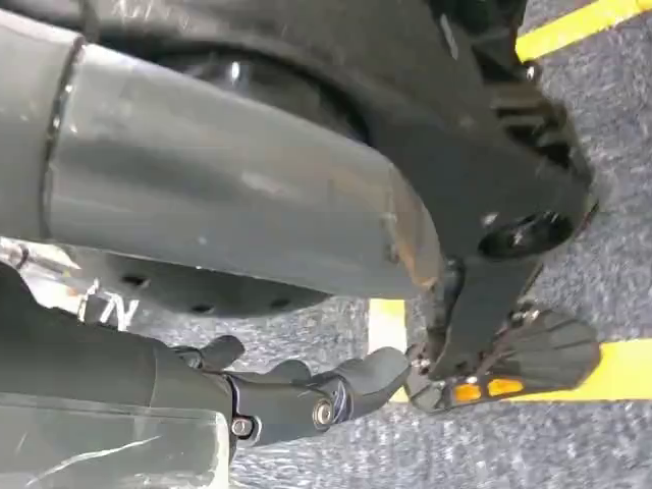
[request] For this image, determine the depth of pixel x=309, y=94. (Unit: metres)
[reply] 0.141m.
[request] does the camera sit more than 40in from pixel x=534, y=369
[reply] No.
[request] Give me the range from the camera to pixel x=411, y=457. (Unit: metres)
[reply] 0.643m.
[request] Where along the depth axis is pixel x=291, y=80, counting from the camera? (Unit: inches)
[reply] 5.4in.
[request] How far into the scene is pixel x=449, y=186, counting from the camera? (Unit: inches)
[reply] 7.9in.
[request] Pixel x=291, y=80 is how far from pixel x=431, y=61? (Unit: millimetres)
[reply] 77mm.
